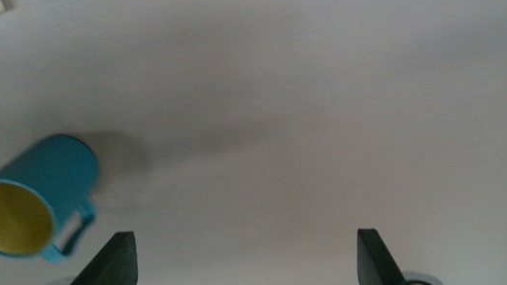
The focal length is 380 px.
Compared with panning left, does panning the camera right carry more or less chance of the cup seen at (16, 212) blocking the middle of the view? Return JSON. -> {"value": "less"}
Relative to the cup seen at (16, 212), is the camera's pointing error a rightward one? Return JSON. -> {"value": "yes"}
